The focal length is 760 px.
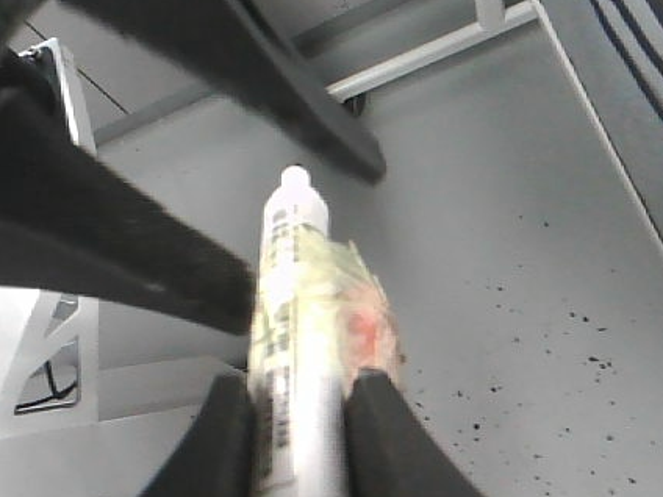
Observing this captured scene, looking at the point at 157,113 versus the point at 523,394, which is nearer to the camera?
the point at 523,394

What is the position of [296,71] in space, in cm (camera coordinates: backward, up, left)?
(-14.5, 3.4, 0.7)

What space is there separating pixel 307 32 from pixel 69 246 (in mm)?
1175

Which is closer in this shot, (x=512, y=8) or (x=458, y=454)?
(x=458, y=454)

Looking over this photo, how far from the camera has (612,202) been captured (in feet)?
3.60

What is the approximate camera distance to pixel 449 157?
1198mm

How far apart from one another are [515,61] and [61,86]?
86.3cm

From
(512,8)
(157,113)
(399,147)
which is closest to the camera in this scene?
(512,8)

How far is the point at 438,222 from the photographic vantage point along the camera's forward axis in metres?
1.17

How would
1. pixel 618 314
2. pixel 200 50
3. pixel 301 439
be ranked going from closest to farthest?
1. pixel 301 439
2. pixel 200 50
3. pixel 618 314

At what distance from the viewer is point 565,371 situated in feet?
3.45

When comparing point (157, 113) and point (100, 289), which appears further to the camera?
point (157, 113)

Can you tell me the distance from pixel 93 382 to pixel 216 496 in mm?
556

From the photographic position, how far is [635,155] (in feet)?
2.00

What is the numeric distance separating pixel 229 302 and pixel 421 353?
984 millimetres

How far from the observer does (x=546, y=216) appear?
1.12m

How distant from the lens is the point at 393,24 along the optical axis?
127.4cm

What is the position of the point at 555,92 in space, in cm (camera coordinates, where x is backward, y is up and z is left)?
(-116.7, 23.5, -33.9)

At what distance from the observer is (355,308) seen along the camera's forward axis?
0.14 meters

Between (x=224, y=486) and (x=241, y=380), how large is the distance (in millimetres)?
31

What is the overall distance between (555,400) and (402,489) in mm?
1020

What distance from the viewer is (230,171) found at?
51.99 inches

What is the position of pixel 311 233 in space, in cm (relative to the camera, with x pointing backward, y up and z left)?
(-15.5, 0.3, 0.4)
